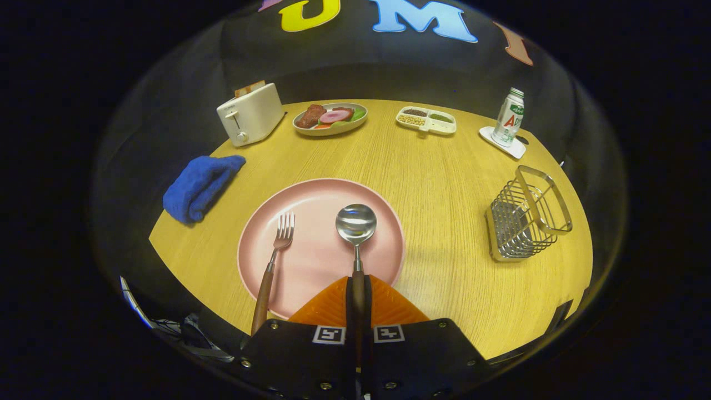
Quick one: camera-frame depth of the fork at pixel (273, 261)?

18.3 cm

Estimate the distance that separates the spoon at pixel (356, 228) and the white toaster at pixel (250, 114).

41.3 cm

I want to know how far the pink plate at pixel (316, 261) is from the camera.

19.7 cm

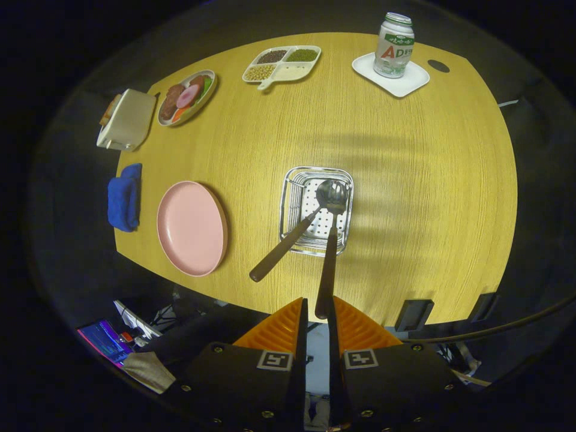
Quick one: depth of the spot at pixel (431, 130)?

23.2 cm

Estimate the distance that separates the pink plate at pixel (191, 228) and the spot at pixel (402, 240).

38.7 cm

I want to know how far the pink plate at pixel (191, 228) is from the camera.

37.0 cm

